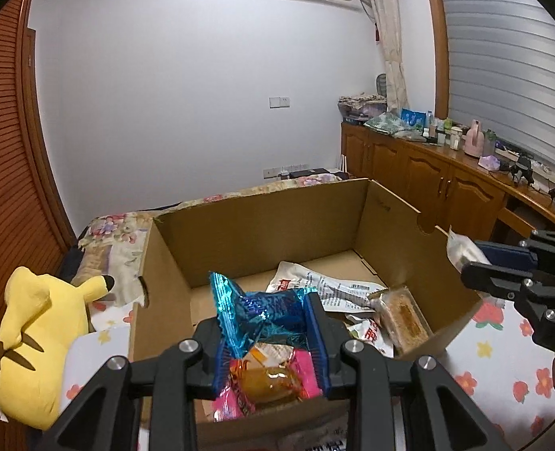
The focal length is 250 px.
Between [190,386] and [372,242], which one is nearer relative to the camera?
[190,386]

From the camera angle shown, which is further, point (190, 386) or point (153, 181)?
point (153, 181)

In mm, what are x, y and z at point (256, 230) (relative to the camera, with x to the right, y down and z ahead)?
(-28, 6, 319)

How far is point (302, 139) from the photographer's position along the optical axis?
2.016m

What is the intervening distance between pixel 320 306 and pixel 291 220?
0.753ft

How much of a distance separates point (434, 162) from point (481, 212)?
16.61 inches

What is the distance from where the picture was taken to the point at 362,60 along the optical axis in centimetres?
177.6

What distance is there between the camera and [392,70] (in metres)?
1.506

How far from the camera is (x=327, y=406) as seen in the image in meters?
0.137

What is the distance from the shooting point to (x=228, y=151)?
1851mm

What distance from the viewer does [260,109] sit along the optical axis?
177.2 centimetres

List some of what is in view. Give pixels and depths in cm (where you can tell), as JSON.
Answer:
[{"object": "floral bedspread", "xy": [503, 374]}, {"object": "yellow plush", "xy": [34, 342]}, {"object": "pink-and-orange pack", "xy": [270, 378], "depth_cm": 18.5}, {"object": "cardboard box", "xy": [258, 226], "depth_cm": 31.7}, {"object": "blue foil packet", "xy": [258, 314], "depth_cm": 10.0}, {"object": "clear-wrapped brown cake", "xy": [405, 322]}]

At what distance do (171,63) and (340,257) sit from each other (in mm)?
1769

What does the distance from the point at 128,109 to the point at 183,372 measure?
6.287 feet

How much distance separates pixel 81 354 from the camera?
8.51 inches

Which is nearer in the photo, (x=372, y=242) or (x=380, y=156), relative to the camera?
(x=372, y=242)

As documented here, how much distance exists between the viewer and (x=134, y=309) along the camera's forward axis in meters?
0.154

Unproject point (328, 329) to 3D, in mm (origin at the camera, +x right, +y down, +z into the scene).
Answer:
(20, 40, 87)
